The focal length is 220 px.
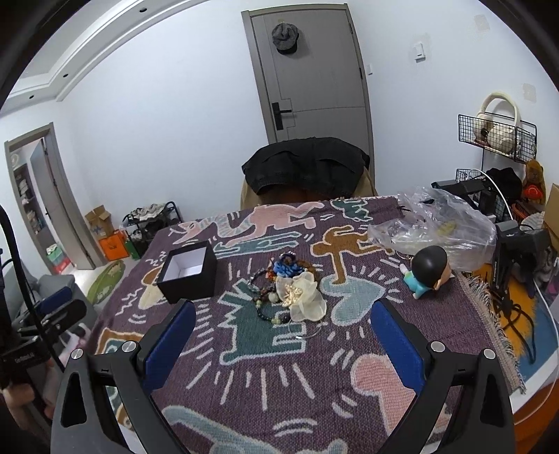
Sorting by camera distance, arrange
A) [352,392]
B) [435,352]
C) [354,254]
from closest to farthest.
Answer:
[435,352] < [352,392] < [354,254]

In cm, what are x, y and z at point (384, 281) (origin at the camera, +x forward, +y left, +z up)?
(34.3, -17.9, -7.2)

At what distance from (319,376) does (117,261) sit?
2.82 metres

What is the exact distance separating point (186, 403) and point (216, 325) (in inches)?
5.78

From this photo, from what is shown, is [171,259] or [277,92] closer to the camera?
[171,259]

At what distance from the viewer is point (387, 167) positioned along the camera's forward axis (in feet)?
4.75

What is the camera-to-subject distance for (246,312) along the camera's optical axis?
346 millimetres

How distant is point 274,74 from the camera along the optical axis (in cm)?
132.2

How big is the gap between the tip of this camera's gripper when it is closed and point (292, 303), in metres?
0.21

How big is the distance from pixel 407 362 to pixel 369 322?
24.1cm

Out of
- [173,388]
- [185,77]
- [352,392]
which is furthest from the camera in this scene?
[185,77]

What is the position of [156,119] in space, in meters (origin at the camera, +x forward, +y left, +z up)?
(1.464, 1.138, 1.087)

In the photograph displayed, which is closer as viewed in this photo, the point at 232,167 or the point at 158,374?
the point at 158,374

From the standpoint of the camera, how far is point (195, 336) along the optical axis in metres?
0.32

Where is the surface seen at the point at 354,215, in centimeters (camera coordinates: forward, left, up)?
(54.7, -18.9, 6.7)

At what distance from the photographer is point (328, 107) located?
4.840 ft

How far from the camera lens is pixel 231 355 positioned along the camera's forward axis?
278mm

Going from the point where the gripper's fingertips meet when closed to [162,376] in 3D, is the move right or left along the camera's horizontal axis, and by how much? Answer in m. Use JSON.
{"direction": "left", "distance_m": 0.052}

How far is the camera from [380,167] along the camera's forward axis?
1.58 m

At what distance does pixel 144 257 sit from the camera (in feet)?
1.82

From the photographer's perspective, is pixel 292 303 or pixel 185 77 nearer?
pixel 292 303

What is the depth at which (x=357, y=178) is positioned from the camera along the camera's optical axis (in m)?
0.74

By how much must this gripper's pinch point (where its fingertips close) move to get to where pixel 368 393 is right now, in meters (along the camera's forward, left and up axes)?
(0.067, -0.102, -0.148)

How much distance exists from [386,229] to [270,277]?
26.4 centimetres

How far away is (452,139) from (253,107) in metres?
1.44

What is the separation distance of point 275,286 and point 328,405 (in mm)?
213

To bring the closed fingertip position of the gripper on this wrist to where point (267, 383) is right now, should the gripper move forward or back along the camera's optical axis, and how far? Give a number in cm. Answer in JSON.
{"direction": "forward", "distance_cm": 10.6}
